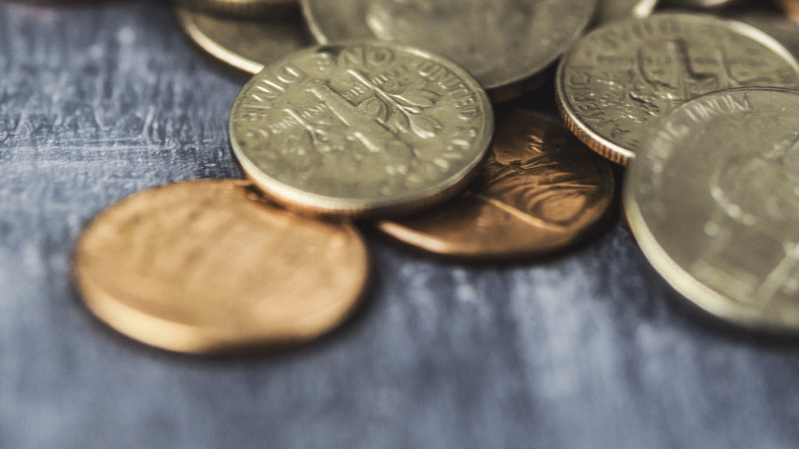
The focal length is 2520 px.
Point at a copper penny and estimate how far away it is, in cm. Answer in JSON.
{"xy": [216, 269], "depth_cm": 16.3}
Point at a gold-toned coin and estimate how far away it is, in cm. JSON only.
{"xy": [784, 214], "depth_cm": 16.4}
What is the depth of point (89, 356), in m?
0.16
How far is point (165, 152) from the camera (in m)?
0.18
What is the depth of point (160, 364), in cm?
15.9
